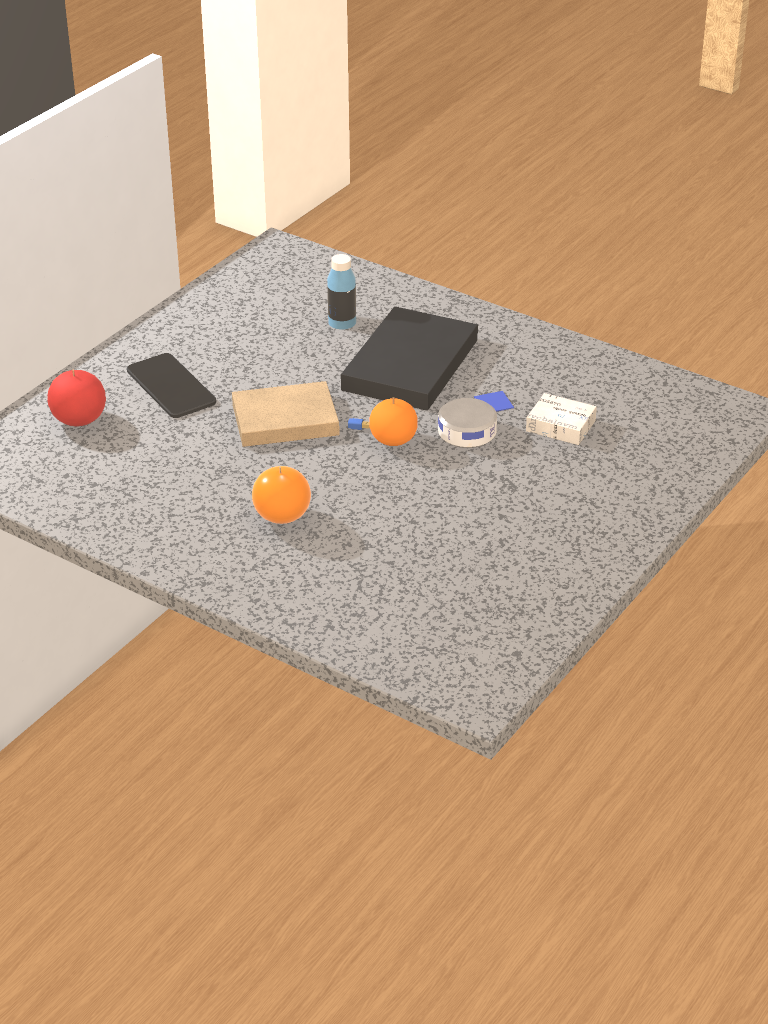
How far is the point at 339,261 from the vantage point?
2.94m

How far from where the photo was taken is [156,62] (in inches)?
126.15

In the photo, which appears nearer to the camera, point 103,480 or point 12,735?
point 103,480

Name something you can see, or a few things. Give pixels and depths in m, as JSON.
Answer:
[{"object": "can", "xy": [467, 422], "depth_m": 2.730}, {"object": "box", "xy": [409, 357], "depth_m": 2.873}]

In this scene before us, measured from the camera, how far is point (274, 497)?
100.53 inches

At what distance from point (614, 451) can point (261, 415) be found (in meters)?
0.51

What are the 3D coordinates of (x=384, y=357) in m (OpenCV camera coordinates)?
(0.001, -0.233, 2.874)

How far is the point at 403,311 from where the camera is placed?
9.769ft

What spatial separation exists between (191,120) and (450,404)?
3.05 m

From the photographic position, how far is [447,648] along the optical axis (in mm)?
2399

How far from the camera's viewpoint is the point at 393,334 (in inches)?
115.15

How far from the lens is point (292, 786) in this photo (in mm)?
3442

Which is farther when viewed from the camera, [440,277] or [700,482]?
[440,277]

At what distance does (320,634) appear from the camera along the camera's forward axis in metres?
2.42

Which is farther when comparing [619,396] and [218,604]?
[619,396]

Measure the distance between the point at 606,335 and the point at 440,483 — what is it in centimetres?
205.3

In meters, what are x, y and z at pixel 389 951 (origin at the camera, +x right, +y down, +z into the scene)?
(0.009, 0.726, 3.144)

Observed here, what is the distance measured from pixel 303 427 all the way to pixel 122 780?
1.00 meters
